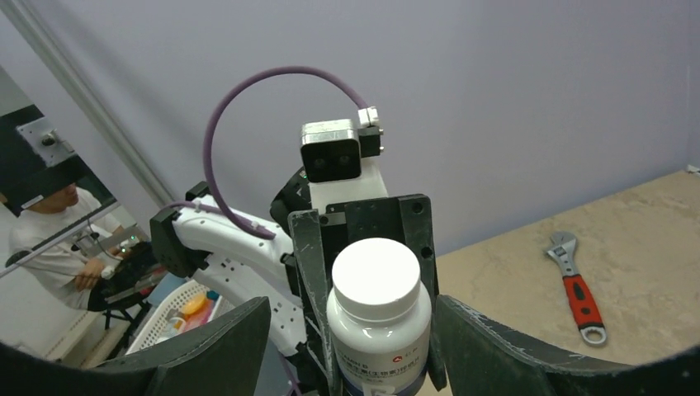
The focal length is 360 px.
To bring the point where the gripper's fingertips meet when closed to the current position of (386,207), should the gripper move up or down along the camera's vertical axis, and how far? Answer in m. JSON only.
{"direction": "up", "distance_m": 0.032}

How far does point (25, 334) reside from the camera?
2.021m

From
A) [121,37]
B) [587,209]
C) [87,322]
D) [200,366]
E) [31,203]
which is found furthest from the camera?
[87,322]

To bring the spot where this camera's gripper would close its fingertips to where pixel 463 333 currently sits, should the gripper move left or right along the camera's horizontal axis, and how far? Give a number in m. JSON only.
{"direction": "right", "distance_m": 0.033}

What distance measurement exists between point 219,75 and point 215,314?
550 mm

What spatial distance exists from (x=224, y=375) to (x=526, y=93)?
734 mm

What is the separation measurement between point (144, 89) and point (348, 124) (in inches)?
24.06

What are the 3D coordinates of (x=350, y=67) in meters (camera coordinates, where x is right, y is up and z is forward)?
(-0.011, 0.250, 0.662)

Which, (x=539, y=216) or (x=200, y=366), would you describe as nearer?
(x=200, y=366)

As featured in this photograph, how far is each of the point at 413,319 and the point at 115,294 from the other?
176.9 centimetres

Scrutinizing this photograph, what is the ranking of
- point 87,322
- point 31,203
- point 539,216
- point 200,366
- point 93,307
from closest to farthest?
point 200,366, point 539,216, point 31,203, point 93,307, point 87,322

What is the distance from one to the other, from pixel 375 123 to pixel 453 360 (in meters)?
0.194

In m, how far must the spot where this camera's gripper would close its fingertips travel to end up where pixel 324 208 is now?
0.137

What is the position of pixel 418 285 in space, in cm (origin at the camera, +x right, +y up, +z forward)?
(2.6, -3.5, 15.2)

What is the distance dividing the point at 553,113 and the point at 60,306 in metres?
2.860

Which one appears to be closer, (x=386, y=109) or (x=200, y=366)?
(x=200, y=366)

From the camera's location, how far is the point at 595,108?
68.9 cm

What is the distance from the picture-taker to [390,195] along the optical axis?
783 millimetres

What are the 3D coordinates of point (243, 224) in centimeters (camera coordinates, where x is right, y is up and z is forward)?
(-13.7, -2.7, 43.7)

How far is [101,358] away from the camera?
2267 millimetres

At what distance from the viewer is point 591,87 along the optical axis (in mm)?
671

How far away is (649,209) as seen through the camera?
0.678m

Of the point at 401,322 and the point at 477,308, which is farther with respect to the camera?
the point at 477,308

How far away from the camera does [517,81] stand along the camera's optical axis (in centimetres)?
66.9

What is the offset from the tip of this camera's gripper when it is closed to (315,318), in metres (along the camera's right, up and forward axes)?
(-0.024, -0.041, 0.089)

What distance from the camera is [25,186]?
0.938m

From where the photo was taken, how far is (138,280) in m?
1.525
